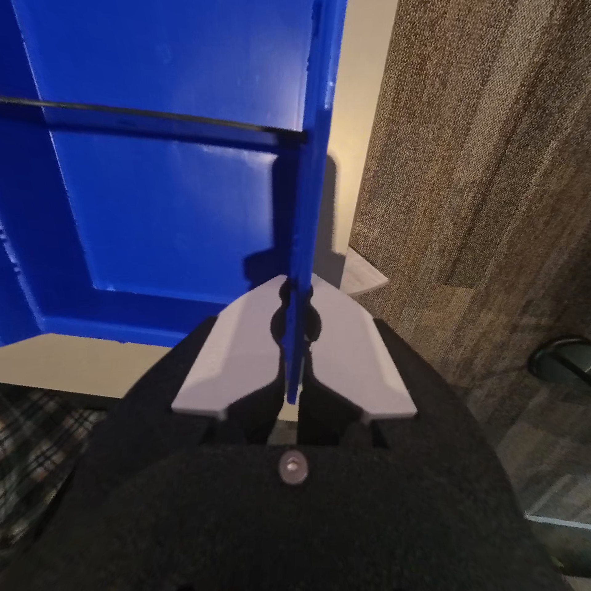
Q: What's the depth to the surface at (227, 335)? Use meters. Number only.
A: 0.086
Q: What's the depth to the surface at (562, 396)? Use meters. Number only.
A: 1.174
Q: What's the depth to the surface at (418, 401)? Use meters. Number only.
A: 0.066
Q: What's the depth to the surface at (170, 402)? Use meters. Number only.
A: 0.064
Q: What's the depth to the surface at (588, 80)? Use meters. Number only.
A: 0.697
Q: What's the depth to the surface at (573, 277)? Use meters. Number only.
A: 0.937
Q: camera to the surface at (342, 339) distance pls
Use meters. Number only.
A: 0.086
